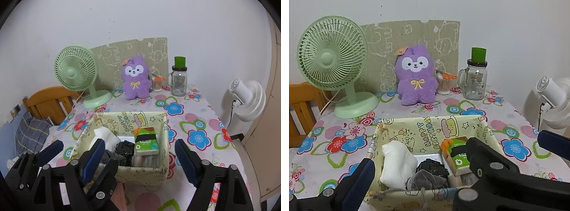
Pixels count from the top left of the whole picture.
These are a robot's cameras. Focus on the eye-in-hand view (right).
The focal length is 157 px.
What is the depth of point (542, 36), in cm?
58.5
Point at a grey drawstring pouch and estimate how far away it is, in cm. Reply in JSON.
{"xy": [427, 181], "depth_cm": 18.6}
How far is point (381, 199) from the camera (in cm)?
15.0
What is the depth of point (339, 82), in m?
0.375
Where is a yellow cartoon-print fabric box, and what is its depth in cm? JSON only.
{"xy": [430, 127], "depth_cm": 28.8}
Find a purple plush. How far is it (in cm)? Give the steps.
Pixel: (416, 76)
Edges: (397, 78), (434, 73)
Size in pixels = √((434 − 397)² + (78 − 73)²) = 37 px
True size ≈ 12.9 cm
Depth = focal length × true size ÷ size in pixels = 157 × 12.9 ÷ 37 = 54.7 cm
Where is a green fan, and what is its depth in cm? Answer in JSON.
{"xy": [333, 61], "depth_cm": 32.3}
